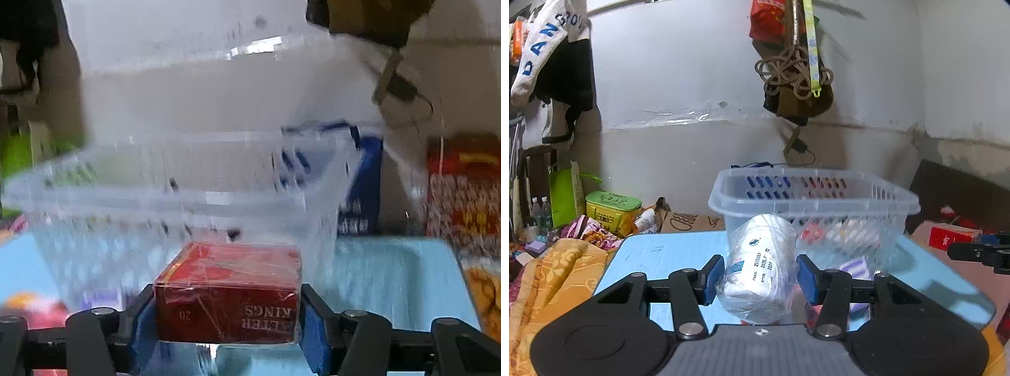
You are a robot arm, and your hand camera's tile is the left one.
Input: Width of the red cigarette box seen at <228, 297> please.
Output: 0.042 metres
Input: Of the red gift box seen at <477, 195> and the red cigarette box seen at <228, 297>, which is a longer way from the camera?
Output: the red gift box
